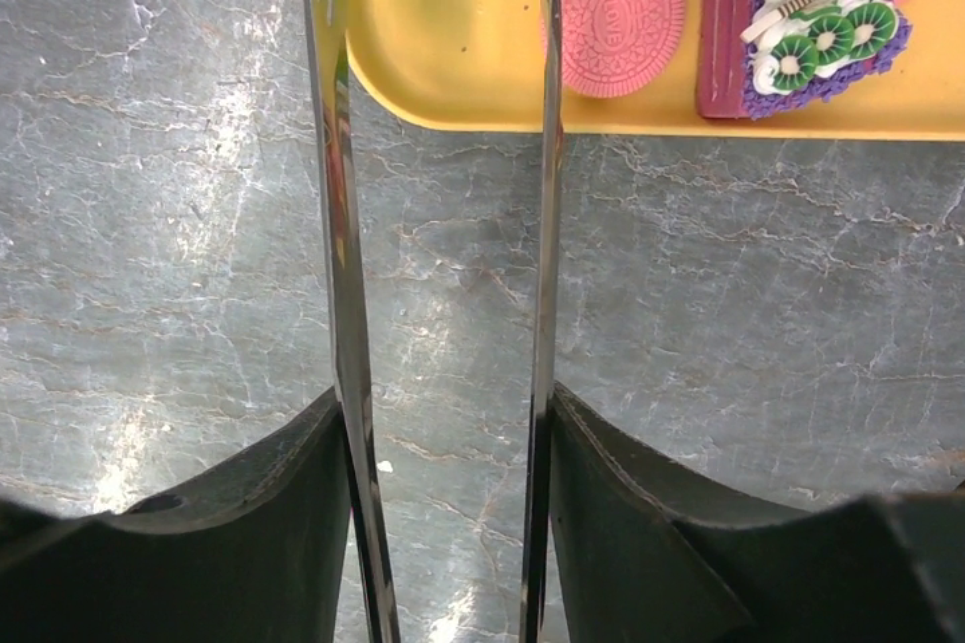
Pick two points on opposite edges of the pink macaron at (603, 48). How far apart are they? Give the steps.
Actual size ≈ 3.5 cm
Edges: (563, 48), (676, 48)
Apparent size = 676 - 563 = 113 px
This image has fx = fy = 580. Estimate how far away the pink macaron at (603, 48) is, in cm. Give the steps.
Distance = focal length × actual size / apparent size = 580 × 3.5 / 113 = 18.0 cm
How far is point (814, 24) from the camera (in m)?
0.148
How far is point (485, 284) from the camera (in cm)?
22.4
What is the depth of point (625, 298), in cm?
22.6
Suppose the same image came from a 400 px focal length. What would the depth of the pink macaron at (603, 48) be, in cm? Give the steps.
Distance = focal length × actual size / apparent size = 400 × 3.5 / 113 = 12.4 cm
